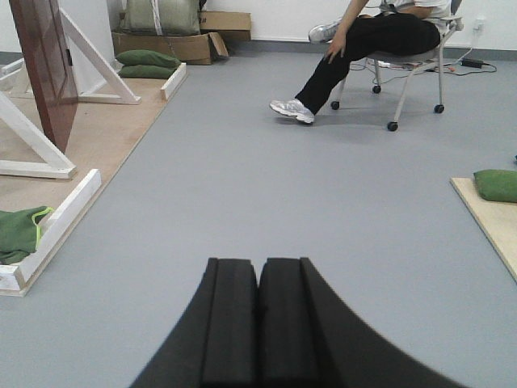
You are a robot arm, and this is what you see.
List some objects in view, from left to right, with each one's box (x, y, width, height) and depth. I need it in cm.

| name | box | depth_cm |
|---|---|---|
| white wooden frame | [0, 169, 101, 127] | 125.2 |
| green sandbag | [0, 206, 53, 59] | 129.7 |
| white wooden frame | [0, 92, 76, 87] | 186.3 |
| light wooden board | [0, 78, 166, 217] | 227.2 |
| brown wooden door | [10, 0, 68, 152] | 183.3 |
| white wooden frame | [11, 8, 130, 96] | 273.2 |
| cardboard box | [111, 32, 118, 33] | 353.1 |
| green sandbag | [116, 49, 65, 21] | 312.3 |
| green sandbag | [119, 65, 56, 14] | 314.7 |
| green sandbag | [120, 0, 80, 36] | 339.2 |
| cardboard box | [199, 11, 52, 29] | 367.3 |
| white sneaker | [270, 99, 44, 25] | 249.2 |
| light wooden board | [451, 178, 66, 103] | 166.6 |
| black power adapter | [461, 58, 24, 11] | 382.4 |
| green sandbag | [473, 170, 44, 33] | 179.5 |
| white wall outlet | [473, 17, 12, 15] | 381.5 |

